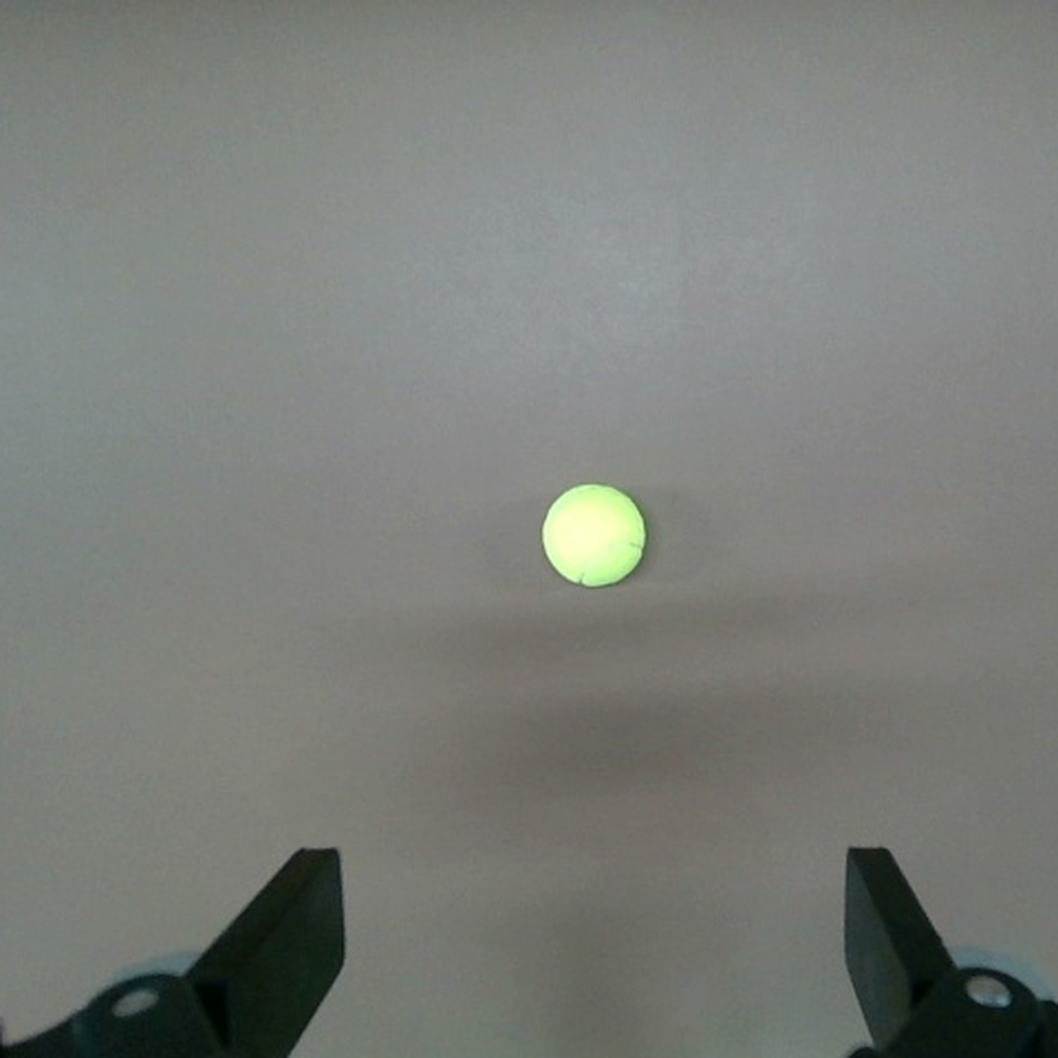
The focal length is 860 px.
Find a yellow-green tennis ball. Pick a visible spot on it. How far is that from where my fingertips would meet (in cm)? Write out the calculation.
Where the fingertips would meet: pixel (596, 861), depth ≈ 16.4 cm
Yellow-green tennis ball: pixel (591, 534), depth ≈ 54.2 cm
Ahead = object depth − fingertip depth = 54.2 − 16.4 = 37.8 cm
Right of the fingertips ≈ -2.7 cm
Down from the fingertips ≈ -6.5 cm
Total distance = √(ahead² + right² + down²) = √(37.8² + (-2.7)² + (-6.5)²) = 38.4 cm
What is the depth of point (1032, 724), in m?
0.61
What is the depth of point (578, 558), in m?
0.55
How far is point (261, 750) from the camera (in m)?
0.62
